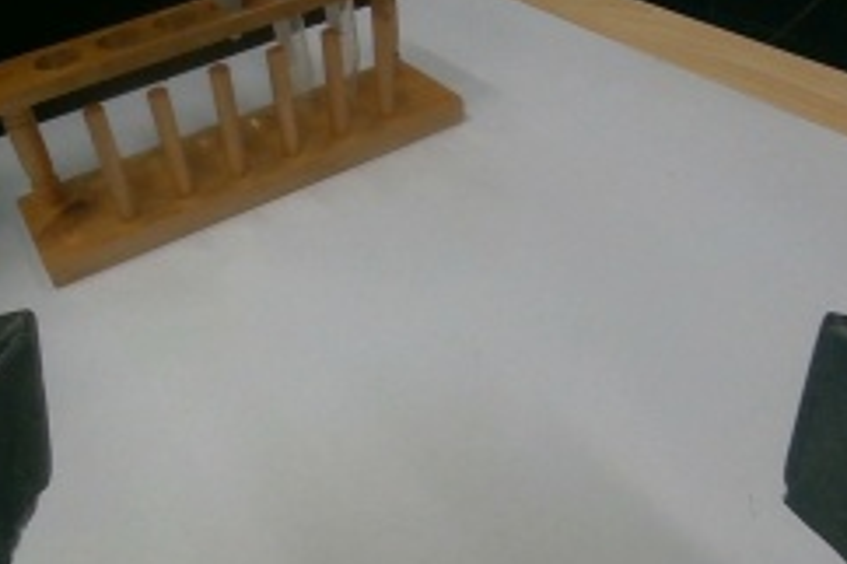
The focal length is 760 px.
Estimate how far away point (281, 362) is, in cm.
31.2
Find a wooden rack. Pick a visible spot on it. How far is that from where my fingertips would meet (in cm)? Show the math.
Where the fingertips would meet: pixel (398, 341), depth ≈ 11.2 cm
Wooden rack: pixel (106, 215), depth ≈ 37.8 cm
Ahead = object depth - fingertip depth = 37.8 - 11.2 = 26.6 cm
Right of the fingertips ≈ -12.4 cm
Down from the fingertips ≈ -4.7 cm
Distance = sqrt(ahead^2 + right^2 + down^2) = sqrt(26.6^2 + (-12.4)^2 + (-4.7)^2) = 29.7 cm
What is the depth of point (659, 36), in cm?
52.6
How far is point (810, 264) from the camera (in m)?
0.320
